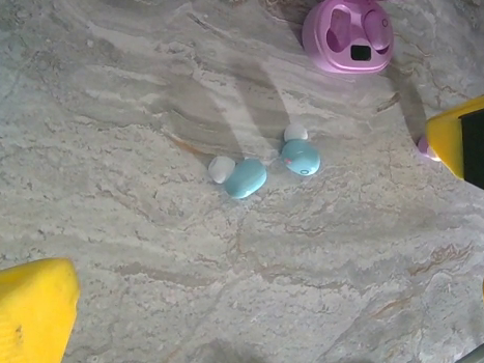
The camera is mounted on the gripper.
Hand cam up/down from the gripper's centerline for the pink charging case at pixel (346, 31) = up
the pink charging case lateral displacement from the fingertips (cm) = right 3.6
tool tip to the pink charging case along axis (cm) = 14.8
